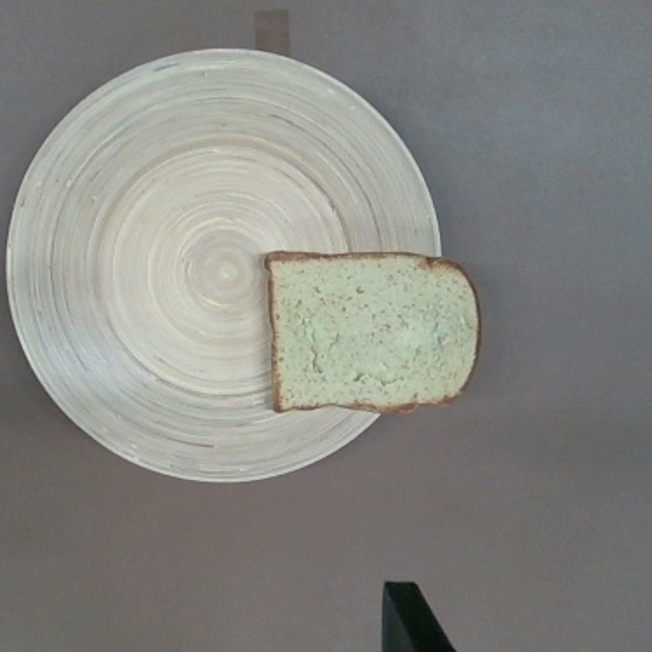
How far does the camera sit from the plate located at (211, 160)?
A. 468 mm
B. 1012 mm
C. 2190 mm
A
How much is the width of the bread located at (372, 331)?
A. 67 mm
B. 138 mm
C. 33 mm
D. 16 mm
B
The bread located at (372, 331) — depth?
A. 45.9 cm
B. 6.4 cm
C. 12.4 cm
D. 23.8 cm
A
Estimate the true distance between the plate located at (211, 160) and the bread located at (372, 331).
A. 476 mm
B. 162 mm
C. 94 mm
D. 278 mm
B
